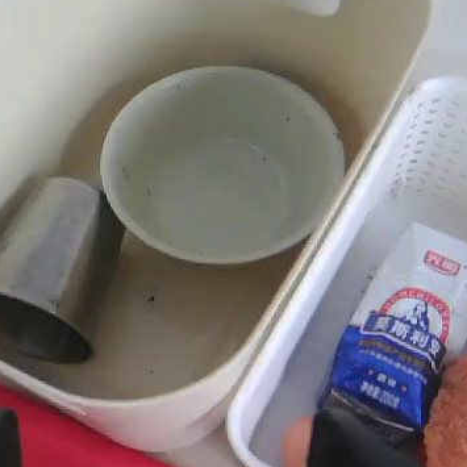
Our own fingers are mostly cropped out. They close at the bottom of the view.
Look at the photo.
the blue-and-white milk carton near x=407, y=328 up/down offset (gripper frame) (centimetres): 5.5 down
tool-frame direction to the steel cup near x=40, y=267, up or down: down
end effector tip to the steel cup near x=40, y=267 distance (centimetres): 21.1
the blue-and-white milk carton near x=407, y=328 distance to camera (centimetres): 30.3
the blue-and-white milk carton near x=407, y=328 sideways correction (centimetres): 11.5 to the right
